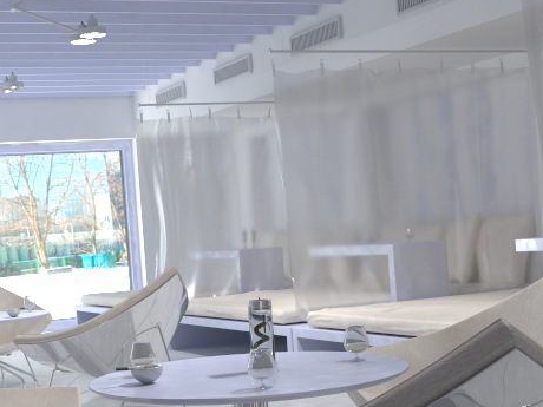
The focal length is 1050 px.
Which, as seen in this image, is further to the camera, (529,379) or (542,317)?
(542,317)

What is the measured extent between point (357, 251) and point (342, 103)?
3.04 ft

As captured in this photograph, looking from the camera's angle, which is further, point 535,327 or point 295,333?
point 295,333

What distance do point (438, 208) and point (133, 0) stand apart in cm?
239

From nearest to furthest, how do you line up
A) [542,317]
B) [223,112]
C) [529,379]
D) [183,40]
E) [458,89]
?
[529,379]
[542,317]
[458,89]
[183,40]
[223,112]

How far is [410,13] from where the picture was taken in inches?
271

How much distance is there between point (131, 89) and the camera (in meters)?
10.9

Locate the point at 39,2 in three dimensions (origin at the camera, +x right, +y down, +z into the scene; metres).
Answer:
(-1.53, -1.32, 6.88)

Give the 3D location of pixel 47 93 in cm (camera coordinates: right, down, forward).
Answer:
(-233, -115, 1082)

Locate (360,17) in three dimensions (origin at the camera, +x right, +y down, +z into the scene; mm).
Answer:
(602, -1275, 7374)

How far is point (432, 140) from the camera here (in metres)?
6.90

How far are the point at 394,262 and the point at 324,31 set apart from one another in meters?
1.97

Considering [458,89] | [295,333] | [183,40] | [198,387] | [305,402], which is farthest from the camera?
[183,40]

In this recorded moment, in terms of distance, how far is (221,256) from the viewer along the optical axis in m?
8.61

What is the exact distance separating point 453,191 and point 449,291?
653 mm

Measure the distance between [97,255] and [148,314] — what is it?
313 inches

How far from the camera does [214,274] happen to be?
858 cm

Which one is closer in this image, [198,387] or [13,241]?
[198,387]

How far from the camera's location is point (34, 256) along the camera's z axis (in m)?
12.5

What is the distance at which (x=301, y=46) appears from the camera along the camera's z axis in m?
8.06

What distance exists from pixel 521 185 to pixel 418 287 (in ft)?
3.51

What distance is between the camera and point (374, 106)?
6.70m

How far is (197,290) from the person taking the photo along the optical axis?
8.43 m
